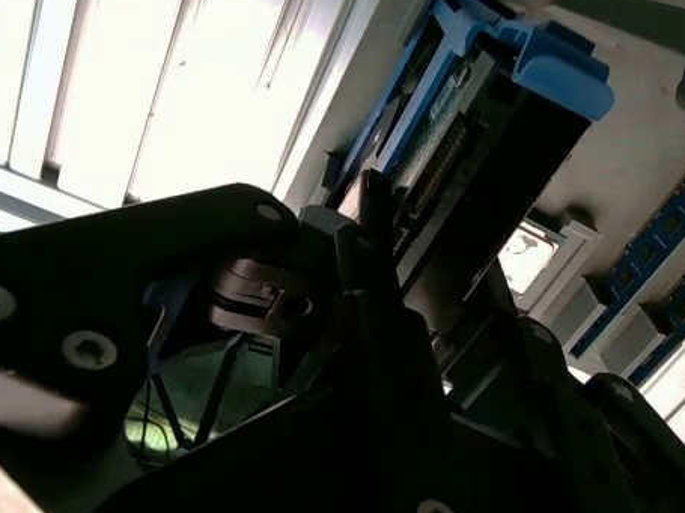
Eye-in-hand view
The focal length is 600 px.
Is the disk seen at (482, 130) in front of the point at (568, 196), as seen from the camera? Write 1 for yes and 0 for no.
1
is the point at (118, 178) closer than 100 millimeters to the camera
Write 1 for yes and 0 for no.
0
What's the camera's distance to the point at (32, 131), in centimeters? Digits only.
28.1
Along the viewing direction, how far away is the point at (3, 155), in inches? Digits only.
11.3
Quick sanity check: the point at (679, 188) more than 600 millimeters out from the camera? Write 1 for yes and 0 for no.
0
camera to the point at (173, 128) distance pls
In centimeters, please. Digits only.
27.7
